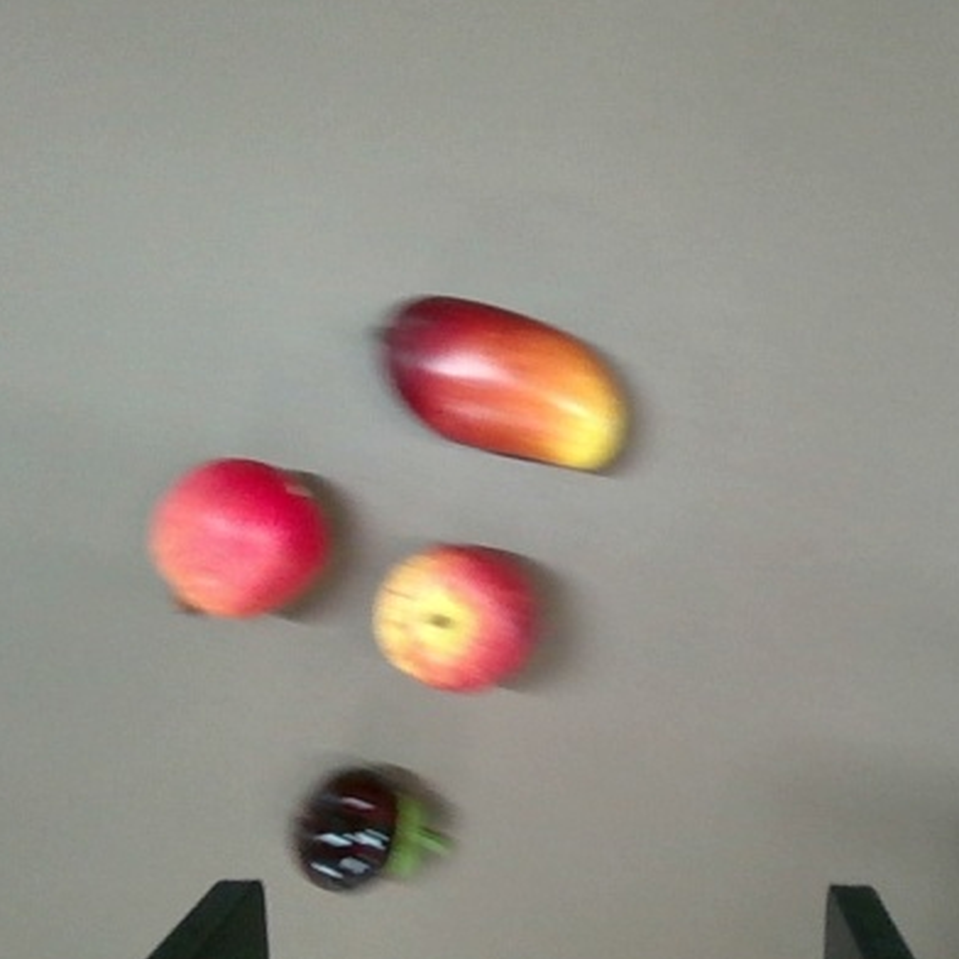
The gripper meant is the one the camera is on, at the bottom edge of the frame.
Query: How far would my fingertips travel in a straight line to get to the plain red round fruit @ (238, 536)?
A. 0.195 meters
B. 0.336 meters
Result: B. 0.336 meters
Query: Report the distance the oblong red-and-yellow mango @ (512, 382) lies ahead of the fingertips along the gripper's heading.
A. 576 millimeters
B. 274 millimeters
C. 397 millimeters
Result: B. 274 millimeters
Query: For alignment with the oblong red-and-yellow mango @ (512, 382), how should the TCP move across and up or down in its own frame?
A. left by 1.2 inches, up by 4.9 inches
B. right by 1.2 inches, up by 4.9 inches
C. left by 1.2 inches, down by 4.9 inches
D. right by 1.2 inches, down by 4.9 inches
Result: A. left by 1.2 inches, up by 4.9 inches
